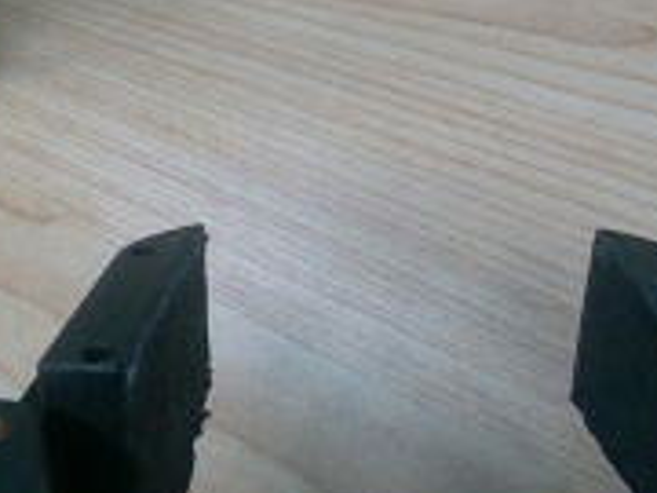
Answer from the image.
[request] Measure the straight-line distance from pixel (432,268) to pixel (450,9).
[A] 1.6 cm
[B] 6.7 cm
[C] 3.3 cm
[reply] B
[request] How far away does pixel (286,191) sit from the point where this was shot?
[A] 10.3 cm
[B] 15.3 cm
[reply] B
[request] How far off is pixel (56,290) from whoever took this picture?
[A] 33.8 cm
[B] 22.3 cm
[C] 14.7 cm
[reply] C
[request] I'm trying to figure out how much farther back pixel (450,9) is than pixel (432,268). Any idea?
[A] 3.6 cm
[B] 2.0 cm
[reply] A
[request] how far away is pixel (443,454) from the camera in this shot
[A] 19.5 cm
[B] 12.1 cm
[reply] B
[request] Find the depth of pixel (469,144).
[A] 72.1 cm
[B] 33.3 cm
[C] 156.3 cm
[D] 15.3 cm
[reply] D
